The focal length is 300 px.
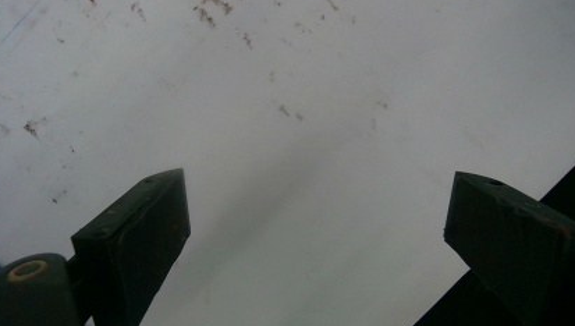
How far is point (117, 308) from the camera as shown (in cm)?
6.2

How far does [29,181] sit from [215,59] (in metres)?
0.13

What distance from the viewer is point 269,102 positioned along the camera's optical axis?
0.20 meters

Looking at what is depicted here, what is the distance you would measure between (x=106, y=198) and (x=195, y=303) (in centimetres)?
9.1

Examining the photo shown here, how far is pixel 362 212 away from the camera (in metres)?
0.22

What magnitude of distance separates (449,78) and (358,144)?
8.3 centimetres

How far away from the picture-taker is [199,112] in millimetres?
192

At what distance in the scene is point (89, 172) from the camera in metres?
0.18

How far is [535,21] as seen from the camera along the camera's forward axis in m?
0.23

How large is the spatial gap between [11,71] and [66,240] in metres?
0.10

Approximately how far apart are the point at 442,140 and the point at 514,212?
0.17m

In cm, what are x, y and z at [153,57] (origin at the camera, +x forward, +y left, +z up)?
(18.4, 8.2, 6.5)

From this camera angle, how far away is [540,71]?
9.06 inches

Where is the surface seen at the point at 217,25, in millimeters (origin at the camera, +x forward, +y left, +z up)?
(188, 44, 86)

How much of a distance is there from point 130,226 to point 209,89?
5.61 inches

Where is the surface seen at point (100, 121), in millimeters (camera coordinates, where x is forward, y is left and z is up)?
(183, 114, 25)

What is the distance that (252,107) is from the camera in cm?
19.8

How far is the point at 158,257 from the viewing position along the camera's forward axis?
76 millimetres
